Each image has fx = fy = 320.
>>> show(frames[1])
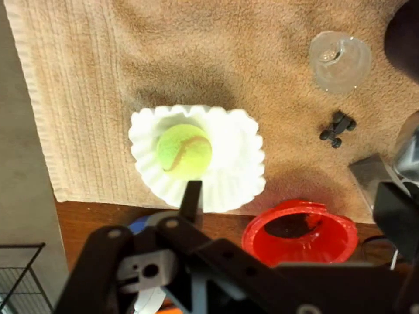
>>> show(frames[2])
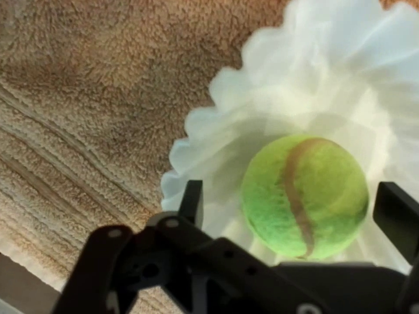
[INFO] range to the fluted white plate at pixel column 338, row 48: 13.8 cm
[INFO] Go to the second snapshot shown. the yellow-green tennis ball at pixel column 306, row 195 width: 6.0 cm
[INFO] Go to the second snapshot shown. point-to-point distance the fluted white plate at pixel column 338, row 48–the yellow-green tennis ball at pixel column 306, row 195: 6.6 cm
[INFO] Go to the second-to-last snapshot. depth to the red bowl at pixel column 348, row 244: 41.9 cm
